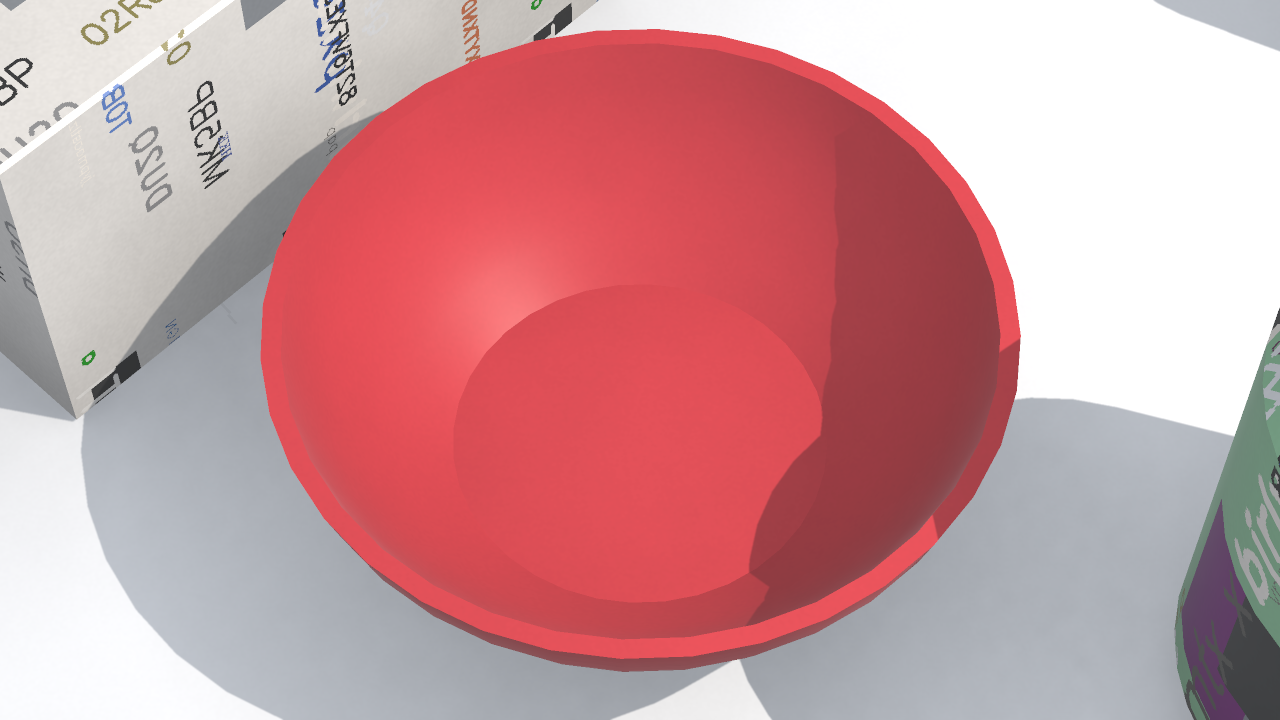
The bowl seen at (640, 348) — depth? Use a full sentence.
The bowl seen at (640, 348) appears at a camera distance of 17.4 inches.

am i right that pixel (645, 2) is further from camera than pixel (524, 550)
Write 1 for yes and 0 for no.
1

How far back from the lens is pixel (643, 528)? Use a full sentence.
From the viewpoint of this photo, pixel (643, 528) is 16.6 inches away.

